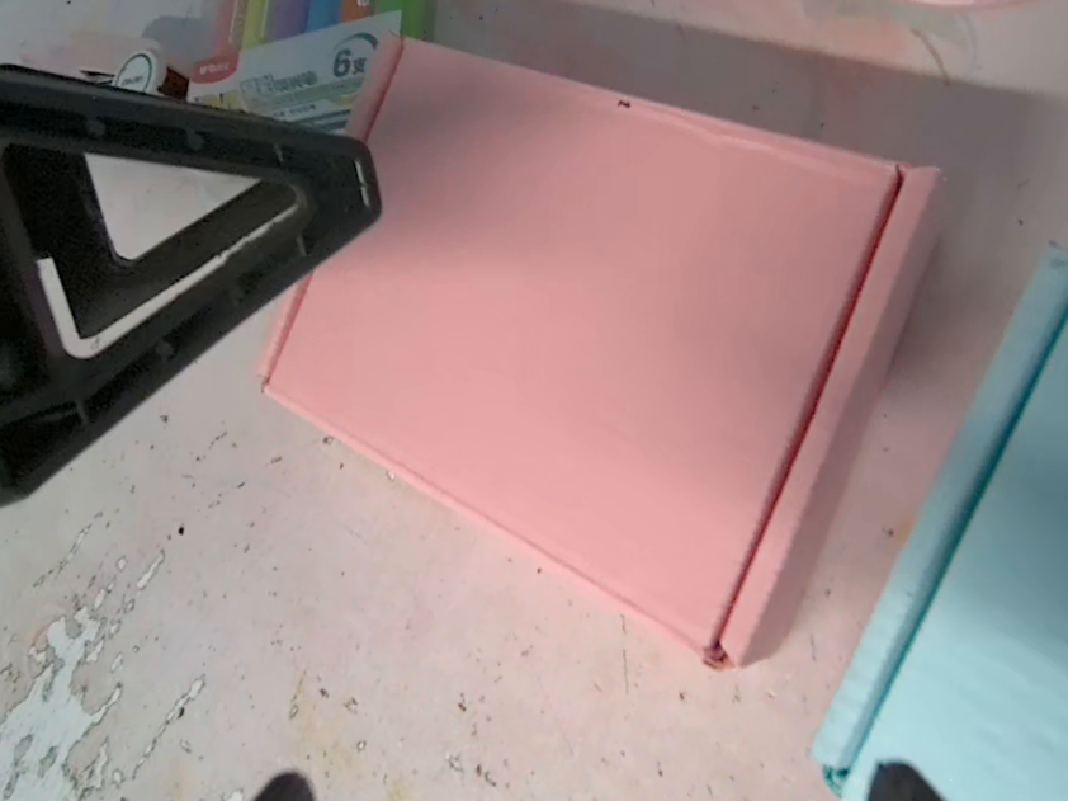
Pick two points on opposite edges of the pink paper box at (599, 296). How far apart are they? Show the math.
Actual size: about 10.0 cm
Opposite edges: (509, 537), (670, 108)
Size in the image = sqrt((670 - 509)^2 + (537 - 108)^2) = 458 px
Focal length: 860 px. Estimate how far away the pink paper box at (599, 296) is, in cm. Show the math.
Distance = focal length * actual size / size in the image = 860 * 10.0 / 458 = 18.8 cm
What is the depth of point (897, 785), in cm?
9.0
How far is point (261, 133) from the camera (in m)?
0.155
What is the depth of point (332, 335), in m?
0.234
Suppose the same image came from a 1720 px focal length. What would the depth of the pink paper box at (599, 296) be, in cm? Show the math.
Distance = focal length * actual size / size in the image = 1720 * 10.0 / 458 = 37.6 cm
